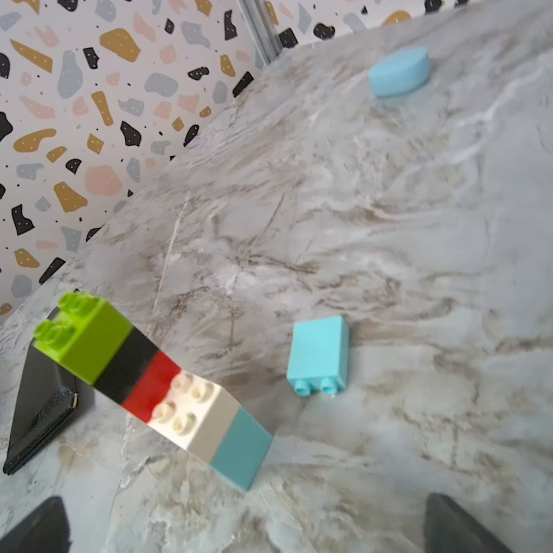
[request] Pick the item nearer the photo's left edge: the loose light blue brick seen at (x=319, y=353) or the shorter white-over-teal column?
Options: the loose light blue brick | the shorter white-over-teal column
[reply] the shorter white-over-teal column
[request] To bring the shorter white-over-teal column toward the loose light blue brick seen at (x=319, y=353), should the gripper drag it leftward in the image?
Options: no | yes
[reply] no
